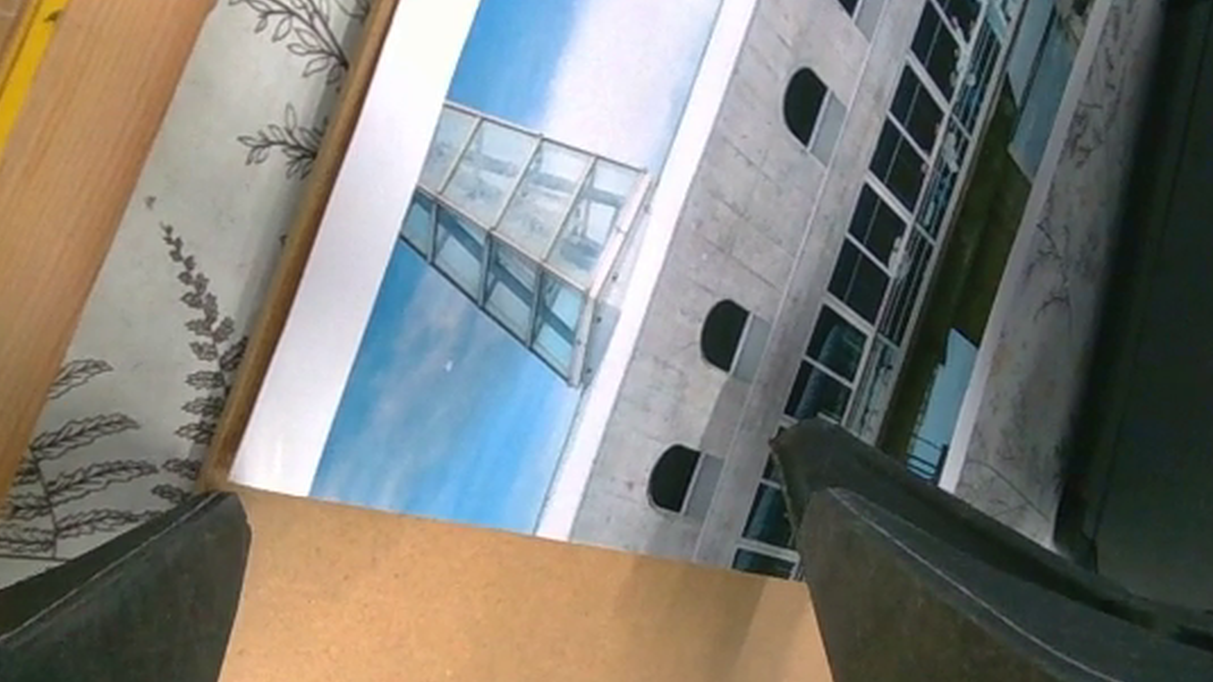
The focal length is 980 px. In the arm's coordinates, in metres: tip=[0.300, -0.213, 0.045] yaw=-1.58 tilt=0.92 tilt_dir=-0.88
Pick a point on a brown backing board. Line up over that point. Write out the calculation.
Brown backing board: at (472, 665)
Spot straight below the gripper: (394, 439)
Error right in the picture ≈ 0.018 m
Error up in the picture ≈ -0.057 m
Picture right, in the arm's axes = (cos(yaw), sin(yaw)) = (cos(-1.58), sin(-1.58)) = (-0.009, -1.000)
Picture up, in the arm's axes = (-sin(yaw), cos(yaw)) = (1.000, -0.009)
Move = error right × picture right + error up × picture up = 0.018 × (-0.009, -1.000) + (-0.057) × (1.000, -0.009) = (-0.057, -0.017) m
Target = tip + move = (0.300, -0.213) + (-0.057, -0.017) = (0.243, -0.230) m
Distance to move = √((-0.057)² + (-0.017)²) = 0.059 m
Lined up already (within 0.02 m)? 0.059 ≥ 0.02, so no
